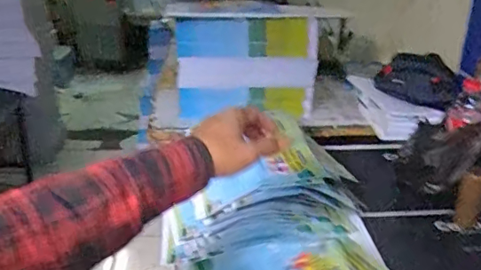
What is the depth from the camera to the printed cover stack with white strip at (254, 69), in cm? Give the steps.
Edges: (178, 67), (317, 67)
Physical span across the view ≈ 35.5 cm
Span in the image = 317 - 178 = 139 px
Focal length ≈ 500 px
Depth = focal length × physical span / span in the image = 500 × 35.5 / 139 = 127.7 cm
